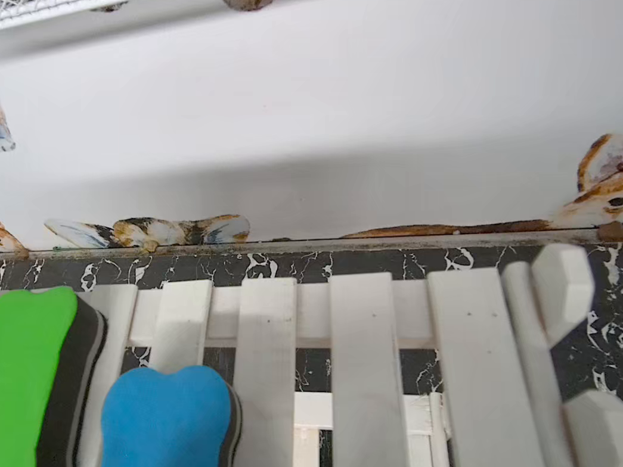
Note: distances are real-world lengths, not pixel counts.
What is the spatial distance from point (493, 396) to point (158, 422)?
0.091 metres

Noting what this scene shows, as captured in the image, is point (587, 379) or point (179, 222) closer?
point (587, 379)

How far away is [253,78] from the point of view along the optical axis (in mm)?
363

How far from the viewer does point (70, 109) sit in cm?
38.4

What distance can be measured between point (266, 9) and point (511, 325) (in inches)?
11.02

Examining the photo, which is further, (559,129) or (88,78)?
(559,129)

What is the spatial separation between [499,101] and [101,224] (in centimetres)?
47.6

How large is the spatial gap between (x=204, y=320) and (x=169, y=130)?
1.040 ft

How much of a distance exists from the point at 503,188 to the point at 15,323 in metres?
0.447

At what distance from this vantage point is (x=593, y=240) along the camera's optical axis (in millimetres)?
467

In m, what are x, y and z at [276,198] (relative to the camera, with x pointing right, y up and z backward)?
(-0.046, 0.036, -0.475)

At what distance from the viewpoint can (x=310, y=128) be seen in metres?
0.401

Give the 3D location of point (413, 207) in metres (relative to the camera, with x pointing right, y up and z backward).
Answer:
(0.105, 0.023, -0.479)

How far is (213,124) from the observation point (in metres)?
0.399

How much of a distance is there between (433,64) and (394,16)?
4.9 centimetres

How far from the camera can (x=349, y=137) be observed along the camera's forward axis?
0.409 metres

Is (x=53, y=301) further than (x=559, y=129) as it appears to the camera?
No

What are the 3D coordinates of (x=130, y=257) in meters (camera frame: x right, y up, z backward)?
(-0.252, -0.030, -0.519)

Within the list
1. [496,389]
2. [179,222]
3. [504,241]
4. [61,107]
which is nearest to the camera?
[496,389]

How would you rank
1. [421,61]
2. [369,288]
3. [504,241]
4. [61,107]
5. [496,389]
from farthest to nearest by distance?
1. [504,241]
2. [61,107]
3. [421,61]
4. [369,288]
5. [496,389]

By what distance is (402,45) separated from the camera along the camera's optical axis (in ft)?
1.124

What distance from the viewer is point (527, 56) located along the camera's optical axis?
0.351 meters

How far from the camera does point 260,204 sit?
19.09 inches
